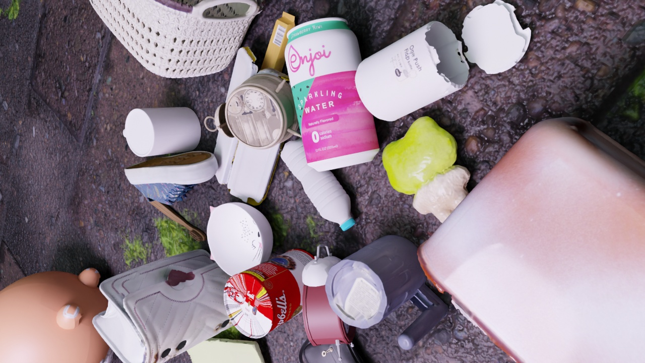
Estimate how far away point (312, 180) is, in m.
0.585
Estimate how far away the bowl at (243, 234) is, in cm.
69.9
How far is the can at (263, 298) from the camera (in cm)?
63.2
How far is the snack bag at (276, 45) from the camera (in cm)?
62.7
